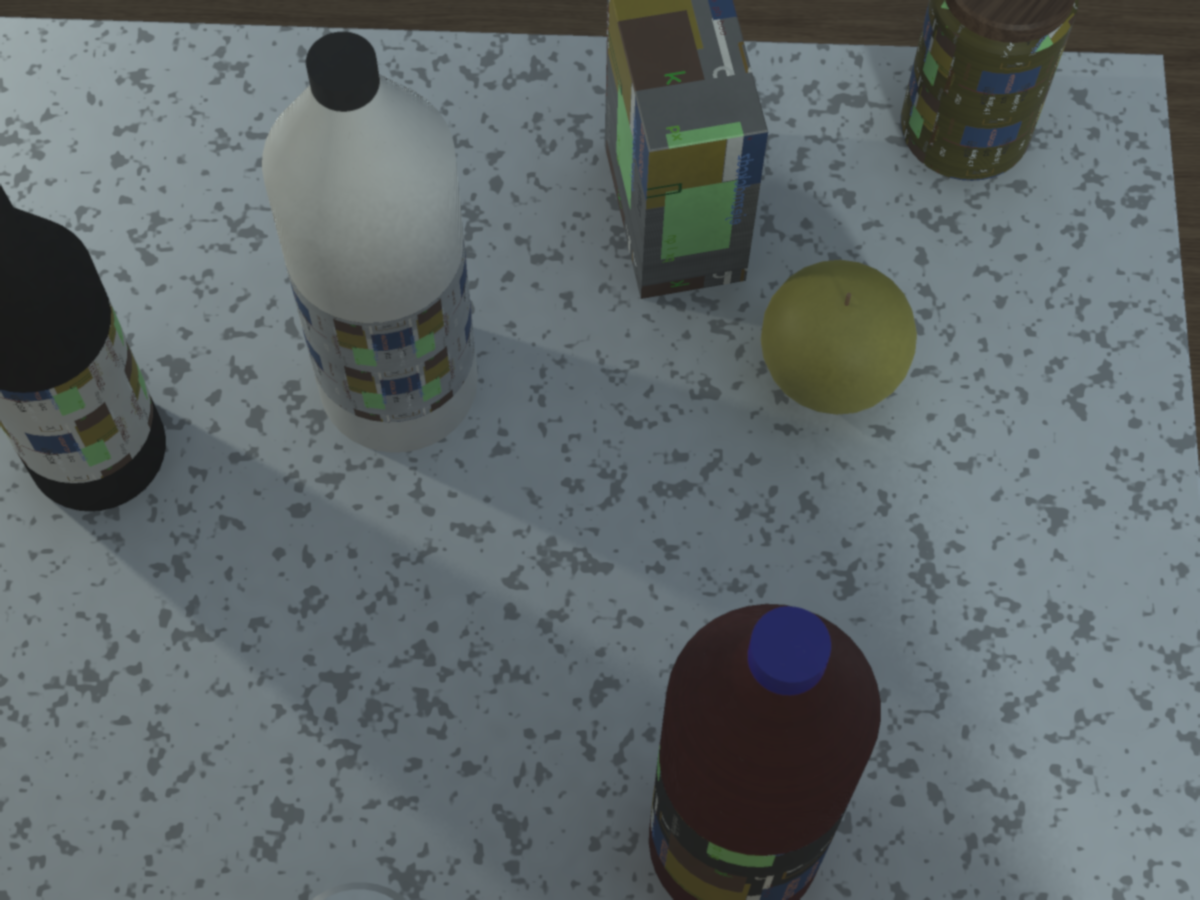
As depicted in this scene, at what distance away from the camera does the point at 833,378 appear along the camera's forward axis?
1.121 meters

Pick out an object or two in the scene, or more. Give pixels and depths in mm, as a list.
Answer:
- box (683, 141): 1063 mm

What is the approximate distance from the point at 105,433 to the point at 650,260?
0.306m

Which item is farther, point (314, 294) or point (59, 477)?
point (59, 477)

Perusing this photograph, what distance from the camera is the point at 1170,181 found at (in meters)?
1.240

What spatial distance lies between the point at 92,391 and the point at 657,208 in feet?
0.996

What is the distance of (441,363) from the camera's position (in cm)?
109.2

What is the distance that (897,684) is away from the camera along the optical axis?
43.94 inches

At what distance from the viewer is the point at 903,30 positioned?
239.4cm

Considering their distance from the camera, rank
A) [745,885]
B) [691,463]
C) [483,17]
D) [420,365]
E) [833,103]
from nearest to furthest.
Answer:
[745,885], [420,365], [691,463], [833,103], [483,17]

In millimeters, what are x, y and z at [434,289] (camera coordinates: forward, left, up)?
(1021, 79, 77)

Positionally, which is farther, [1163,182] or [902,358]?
[1163,182]

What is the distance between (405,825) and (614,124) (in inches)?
15.66

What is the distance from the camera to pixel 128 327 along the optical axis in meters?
1.196

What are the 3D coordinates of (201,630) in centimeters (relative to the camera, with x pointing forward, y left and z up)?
(112.5, 21.0, -9.5)

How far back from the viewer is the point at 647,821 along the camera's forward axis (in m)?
1.086

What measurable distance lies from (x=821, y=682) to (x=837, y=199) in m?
0.482

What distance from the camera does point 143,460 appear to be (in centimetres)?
113.4
